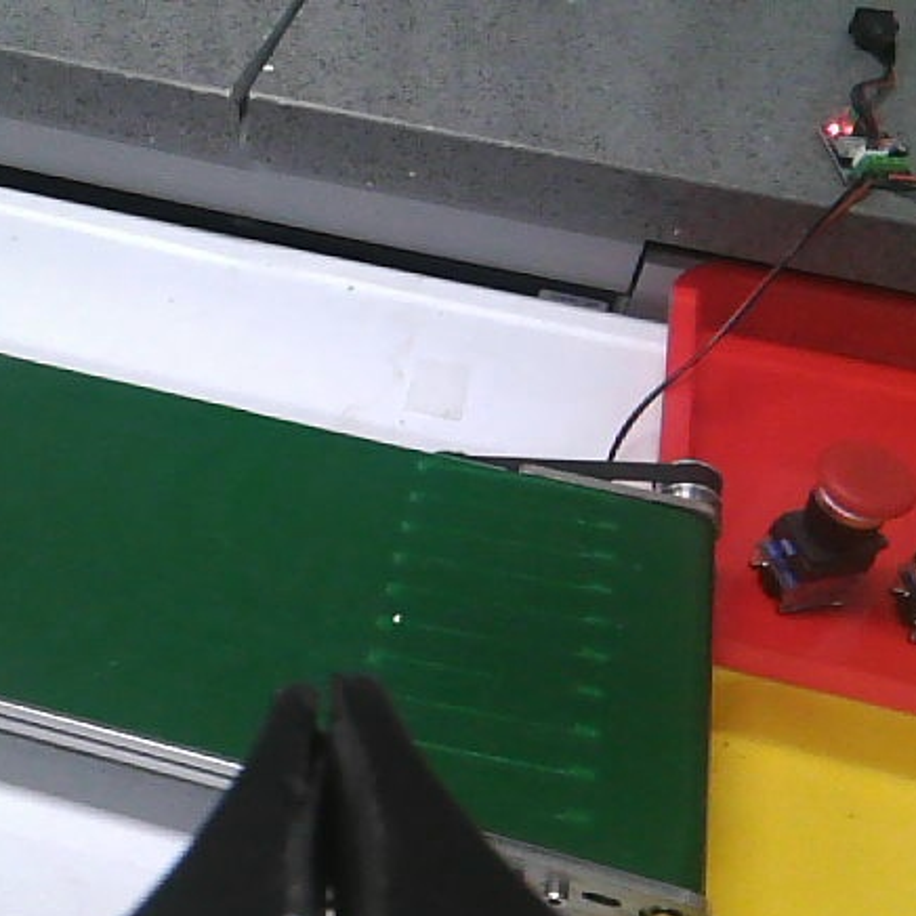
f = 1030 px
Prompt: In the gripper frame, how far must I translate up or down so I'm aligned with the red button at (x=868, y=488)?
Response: 2.8 inches down

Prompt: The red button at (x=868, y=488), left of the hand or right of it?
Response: right

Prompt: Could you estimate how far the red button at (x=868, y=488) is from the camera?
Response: 15.7 inches

